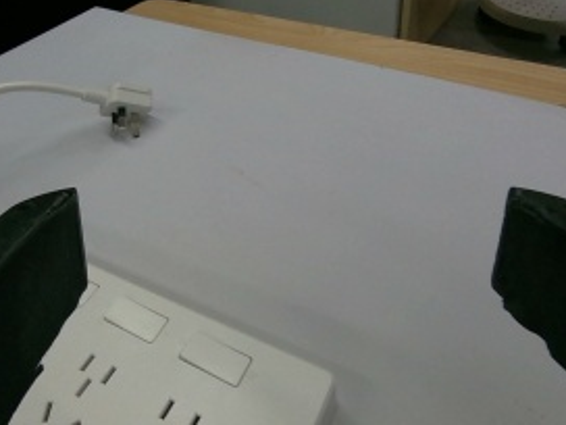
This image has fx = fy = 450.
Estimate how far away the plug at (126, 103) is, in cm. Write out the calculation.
True size ≈ 3.5 cm
Opposite edges: (121, 129), (130, 86)
Apparent size = √((130 - 121)² + (129 - 86)²) = 44 px
Depth = focal length × true size / apparent size = 450 × 3.5 / 44 = 35.8 cm
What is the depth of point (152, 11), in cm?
62.0
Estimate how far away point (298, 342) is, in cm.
21.8
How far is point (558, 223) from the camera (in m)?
0.076
